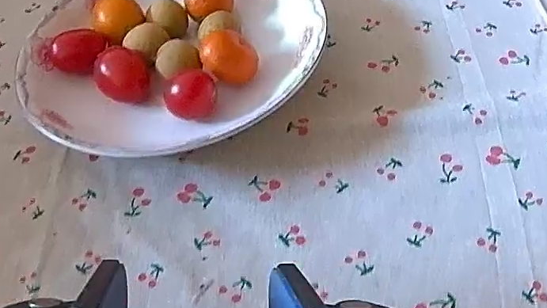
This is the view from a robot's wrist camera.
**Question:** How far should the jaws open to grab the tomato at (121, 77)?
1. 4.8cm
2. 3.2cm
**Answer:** 2

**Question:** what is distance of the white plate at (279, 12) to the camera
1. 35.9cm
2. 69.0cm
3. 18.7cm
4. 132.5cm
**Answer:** 1

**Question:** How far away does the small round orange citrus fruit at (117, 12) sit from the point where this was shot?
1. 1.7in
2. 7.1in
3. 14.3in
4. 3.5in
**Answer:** 3

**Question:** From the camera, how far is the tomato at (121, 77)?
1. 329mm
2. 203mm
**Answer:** 1

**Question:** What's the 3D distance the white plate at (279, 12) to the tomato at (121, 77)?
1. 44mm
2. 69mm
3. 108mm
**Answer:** 3

